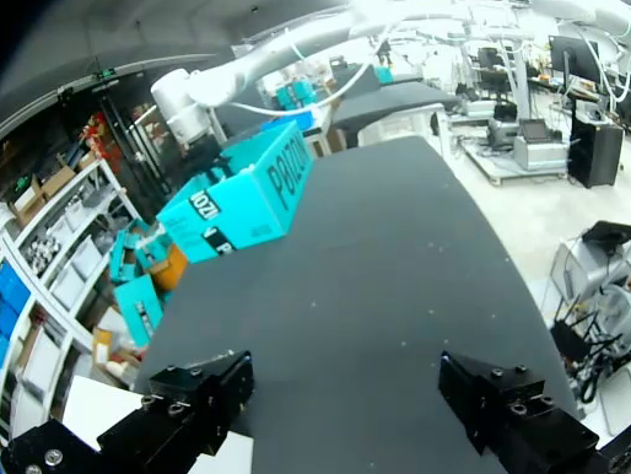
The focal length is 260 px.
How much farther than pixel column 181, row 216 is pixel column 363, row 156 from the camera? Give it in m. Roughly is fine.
0.21 m more distance.

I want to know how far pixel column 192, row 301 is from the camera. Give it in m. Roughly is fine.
0.49 m, roughly.

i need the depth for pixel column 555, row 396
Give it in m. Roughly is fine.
0.13 m or so.

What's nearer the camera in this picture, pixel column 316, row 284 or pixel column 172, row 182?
Pixel column 316, row 284 is closer to the camera.

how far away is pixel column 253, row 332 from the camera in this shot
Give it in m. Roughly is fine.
0.36 m or so.

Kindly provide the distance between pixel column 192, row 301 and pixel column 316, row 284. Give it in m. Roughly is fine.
Best guess: 0.29 m.

